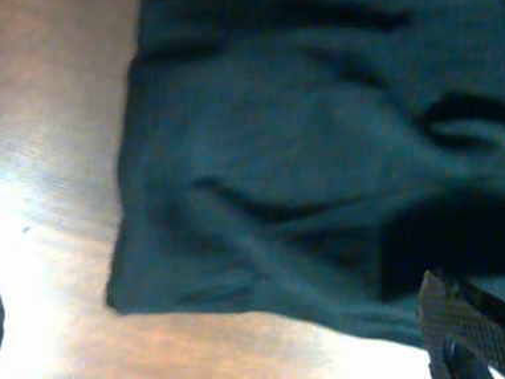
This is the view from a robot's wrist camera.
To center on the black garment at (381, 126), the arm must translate right.
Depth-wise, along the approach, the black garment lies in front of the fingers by 0.106 meters.
